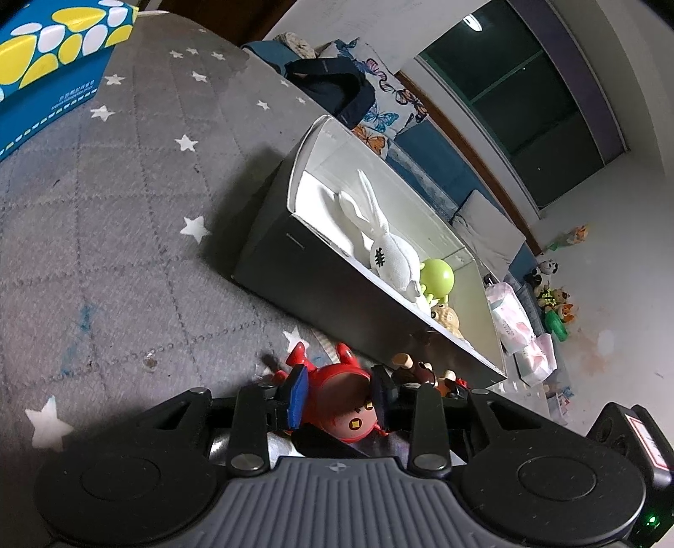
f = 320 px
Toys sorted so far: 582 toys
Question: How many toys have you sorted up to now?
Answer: I have sorted 582 toys so far.

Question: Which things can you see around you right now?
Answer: I can see a box with small toys in it, a red round toy, a blue and yellow box, a grey cover with white stars, cushions, a window and my black gripper.

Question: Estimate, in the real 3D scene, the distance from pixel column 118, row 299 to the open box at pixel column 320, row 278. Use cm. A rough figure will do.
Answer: Close to 12 cm.

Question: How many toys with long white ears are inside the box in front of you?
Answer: There is one toy with long white ears in the box.

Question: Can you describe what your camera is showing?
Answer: My black gripper is over a red round toy on a grey quilted surface with white stars, beside an open box holding a few small toys, with cushions and a dark window in the background.

